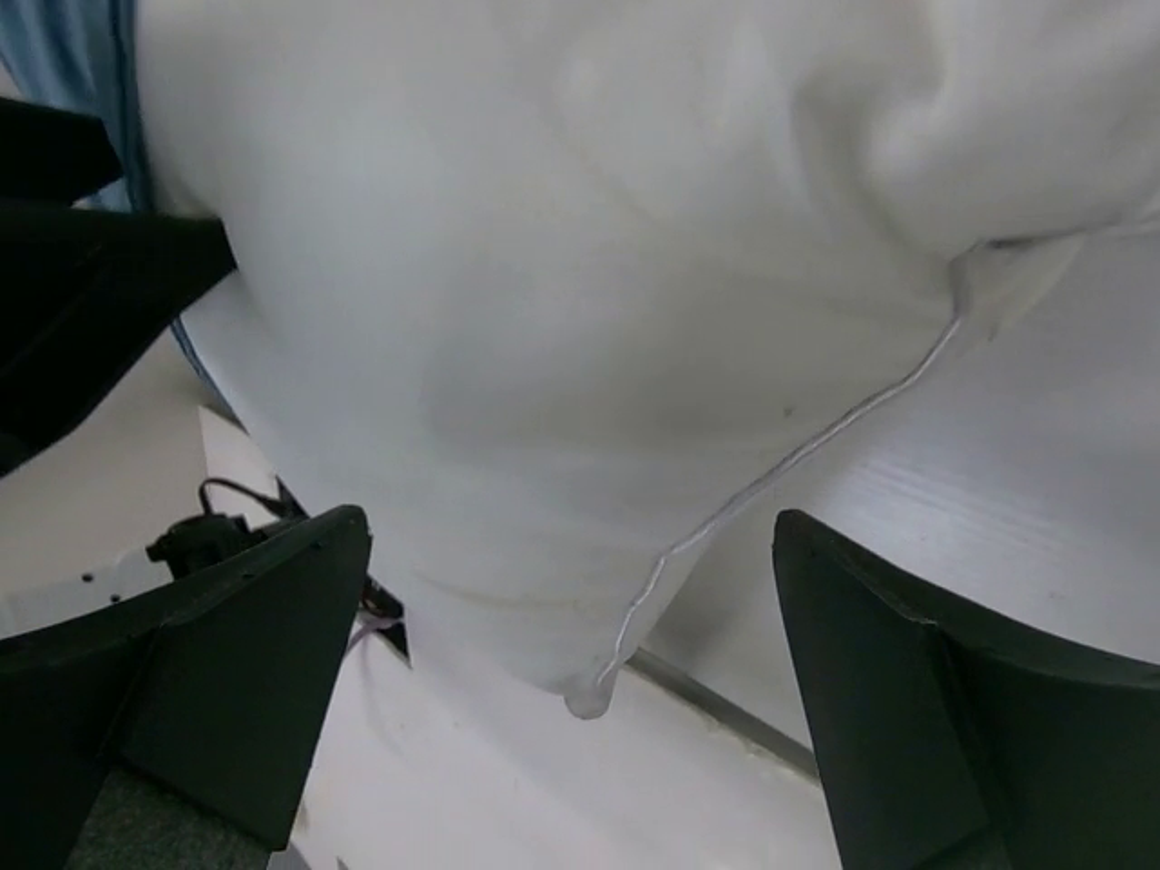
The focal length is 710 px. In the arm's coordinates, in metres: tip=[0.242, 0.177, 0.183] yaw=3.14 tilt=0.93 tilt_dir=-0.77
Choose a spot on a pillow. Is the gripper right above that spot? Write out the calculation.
Pillow: at (544, 272)
Spot straight below the gripper: (892, 395)
Error right in the picture ≈ -0.034 m
Error up in the picture ≈ 0.049 m
Picture right, in the arm's axes = (cos(yaw), sin(yaw)) = (cos(3.14), sin(3.14)) = (-1.000, 0.002)
Picture up, in the arm's axes = (-sin(yaw), cos(yaw)) = (-0.002, -1.000)
Move = error right × picture right + error up × picture up = -0.034 × (-1.000, 0.002) + 0.049 × (-0.002, -1.000) = (0.034, -0.049) m
Goal = tip + move = (0.242, 0.177) + (0.034, -0.049) = (0.276, 0.128) m
Distance to move = √(0.034² + (-0.049)²) = 0.060 m
Lined up (within 0.02 m)? 0.060 ≥ 0.02, so no
